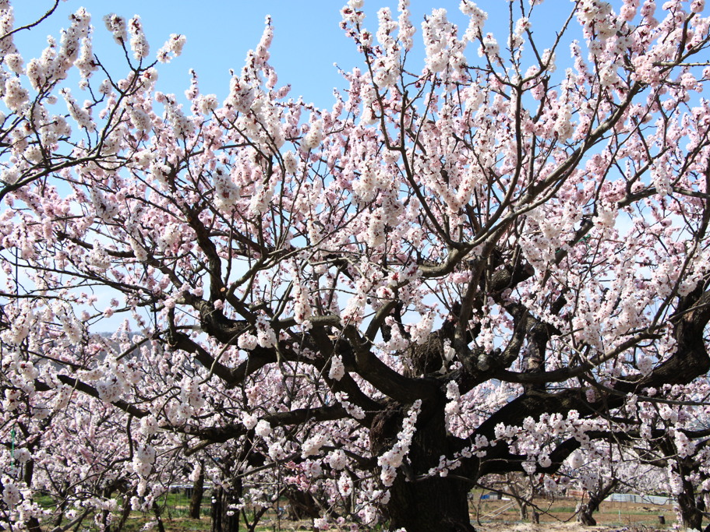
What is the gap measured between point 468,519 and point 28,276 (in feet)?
15.1

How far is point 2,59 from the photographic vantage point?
12.1 feet

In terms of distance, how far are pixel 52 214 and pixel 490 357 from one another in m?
4.18

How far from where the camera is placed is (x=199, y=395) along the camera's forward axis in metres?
3.58

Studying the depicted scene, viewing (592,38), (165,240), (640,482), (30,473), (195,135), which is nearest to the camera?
(592,38)

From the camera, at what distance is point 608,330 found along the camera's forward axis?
4215mm

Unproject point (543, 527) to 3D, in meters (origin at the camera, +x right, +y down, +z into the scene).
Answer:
(3.52, 4.88, 10.85)

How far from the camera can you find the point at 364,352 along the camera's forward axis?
15.3 feet

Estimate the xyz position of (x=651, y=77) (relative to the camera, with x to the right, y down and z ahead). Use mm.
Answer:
(1588, -1011, 3106)

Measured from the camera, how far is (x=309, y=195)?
442 centimetres

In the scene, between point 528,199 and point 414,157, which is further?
point 414,157

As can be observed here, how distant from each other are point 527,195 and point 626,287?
1.59 metres

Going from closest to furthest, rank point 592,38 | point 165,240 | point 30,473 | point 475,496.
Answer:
1. point 592,38
2. point 165,240
3. point 30,473
4. point 475,496

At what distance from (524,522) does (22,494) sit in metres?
10.4

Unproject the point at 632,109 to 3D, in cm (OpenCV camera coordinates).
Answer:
(265, -150, 554)

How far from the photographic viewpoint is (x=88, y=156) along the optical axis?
129 inches

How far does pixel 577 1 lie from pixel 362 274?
197 centimetres

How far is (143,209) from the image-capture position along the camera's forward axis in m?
4.53

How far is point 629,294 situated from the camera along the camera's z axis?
4069mm

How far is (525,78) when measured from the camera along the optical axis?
10.7 feet

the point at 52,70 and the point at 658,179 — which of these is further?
the point at 658,179

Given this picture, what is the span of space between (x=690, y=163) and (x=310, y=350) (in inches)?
142
